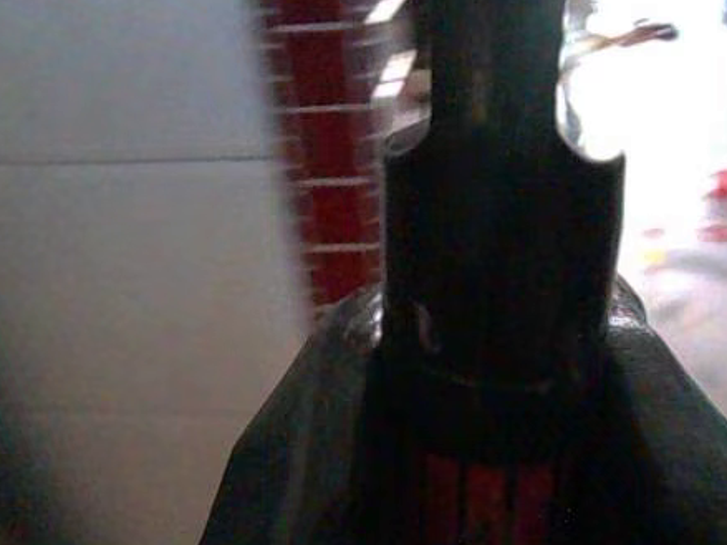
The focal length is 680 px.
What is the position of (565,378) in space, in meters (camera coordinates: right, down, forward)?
(0.019, 0.010, 0.064)

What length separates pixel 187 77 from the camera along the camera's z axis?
0.47 m

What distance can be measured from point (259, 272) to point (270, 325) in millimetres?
48

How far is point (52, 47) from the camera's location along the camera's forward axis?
475 mm

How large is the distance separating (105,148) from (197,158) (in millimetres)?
69

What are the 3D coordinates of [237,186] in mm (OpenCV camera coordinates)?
(-90, -62, 500)

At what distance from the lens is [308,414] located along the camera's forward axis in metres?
0.07

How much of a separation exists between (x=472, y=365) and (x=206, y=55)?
0.44 m

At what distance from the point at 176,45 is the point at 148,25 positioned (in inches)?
0.82

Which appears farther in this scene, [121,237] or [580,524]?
[121,237]

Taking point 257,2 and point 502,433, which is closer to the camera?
point 502,433

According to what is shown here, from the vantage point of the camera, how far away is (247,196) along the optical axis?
0.50m

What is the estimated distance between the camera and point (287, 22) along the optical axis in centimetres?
43.8

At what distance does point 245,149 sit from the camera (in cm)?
48.5

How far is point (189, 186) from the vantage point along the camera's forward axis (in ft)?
1.66

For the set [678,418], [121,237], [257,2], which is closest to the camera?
[678,418]

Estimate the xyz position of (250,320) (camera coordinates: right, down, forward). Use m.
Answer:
(-0.089, 0.039, 0.554)

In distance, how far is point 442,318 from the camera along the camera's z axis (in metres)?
0.06

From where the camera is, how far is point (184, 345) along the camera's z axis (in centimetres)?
58.0

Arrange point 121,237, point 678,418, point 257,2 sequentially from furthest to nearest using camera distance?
1. point 121,237
2. point 257,2
3. point 678,418

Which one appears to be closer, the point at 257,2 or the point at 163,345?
the point at 257,2

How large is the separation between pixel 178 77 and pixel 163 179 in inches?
3.11
